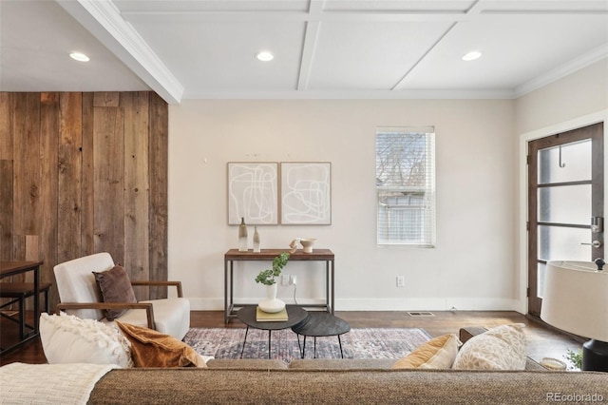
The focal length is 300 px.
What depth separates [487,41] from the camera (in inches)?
96.2

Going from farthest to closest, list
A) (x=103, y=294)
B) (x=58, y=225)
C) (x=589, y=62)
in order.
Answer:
(x=58, y=225) > (x=589, y=62) > (x=103, y=294)

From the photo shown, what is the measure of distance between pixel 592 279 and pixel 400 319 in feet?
7.89

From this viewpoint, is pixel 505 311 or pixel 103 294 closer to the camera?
pixel 103 294

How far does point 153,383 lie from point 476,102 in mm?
4083

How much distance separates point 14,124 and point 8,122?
0.08 metres

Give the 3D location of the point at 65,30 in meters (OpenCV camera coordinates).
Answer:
(-1.79, -1.28, 2.24)

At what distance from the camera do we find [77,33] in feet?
7.45

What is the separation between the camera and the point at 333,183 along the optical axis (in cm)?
358

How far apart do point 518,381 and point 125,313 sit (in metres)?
2.53

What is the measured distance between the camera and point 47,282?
3273 millimetres

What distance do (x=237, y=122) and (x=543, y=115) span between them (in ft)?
11.0

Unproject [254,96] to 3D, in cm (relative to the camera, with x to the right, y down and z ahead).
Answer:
(-59, -126, 355)

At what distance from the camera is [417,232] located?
365cm

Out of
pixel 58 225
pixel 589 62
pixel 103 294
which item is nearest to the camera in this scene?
pixel 103 294

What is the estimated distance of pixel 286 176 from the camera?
355 centimetres

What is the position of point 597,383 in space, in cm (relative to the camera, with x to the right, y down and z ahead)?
(82, 50, 84)

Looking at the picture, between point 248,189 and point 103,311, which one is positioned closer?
point 103,311

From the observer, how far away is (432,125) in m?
3.60

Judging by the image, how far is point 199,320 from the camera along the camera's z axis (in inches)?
128

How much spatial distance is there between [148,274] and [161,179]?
3.67 feet

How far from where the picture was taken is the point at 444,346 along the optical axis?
3.81 feet
